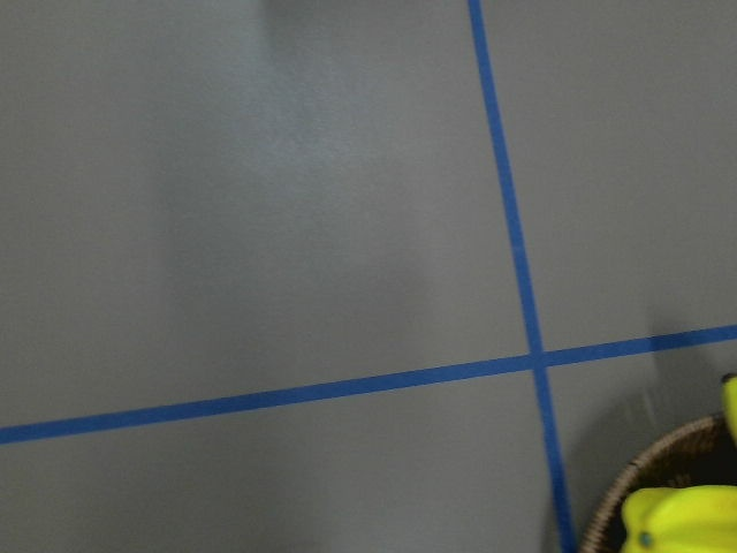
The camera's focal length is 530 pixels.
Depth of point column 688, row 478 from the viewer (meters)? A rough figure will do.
0.34 meters
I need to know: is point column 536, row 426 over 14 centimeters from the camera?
yes
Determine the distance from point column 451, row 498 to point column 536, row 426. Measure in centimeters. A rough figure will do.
7 centimeters
